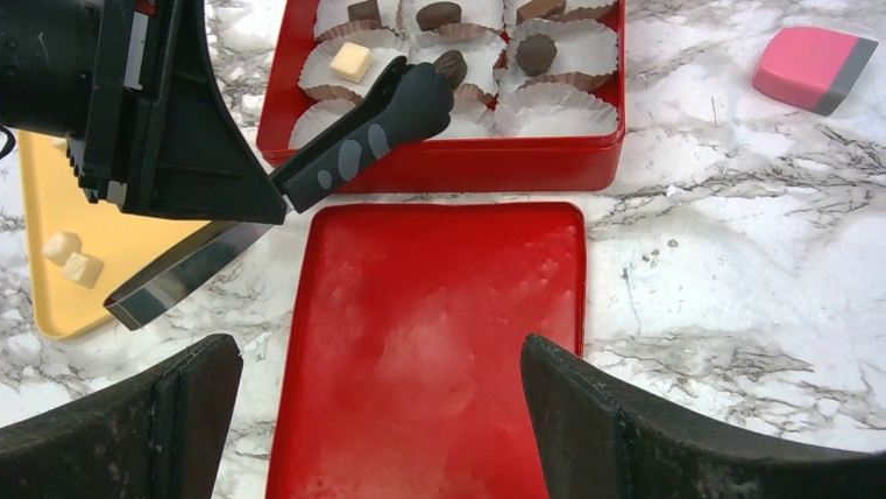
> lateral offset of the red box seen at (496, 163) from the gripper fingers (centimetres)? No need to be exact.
7 cm to the right
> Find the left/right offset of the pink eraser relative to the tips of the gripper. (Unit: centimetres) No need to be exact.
27 cm to the right
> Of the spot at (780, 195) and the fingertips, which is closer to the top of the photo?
the spot at (780, 195)
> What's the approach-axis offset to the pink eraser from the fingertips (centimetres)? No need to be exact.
~22 cm
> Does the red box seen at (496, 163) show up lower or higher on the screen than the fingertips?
higher
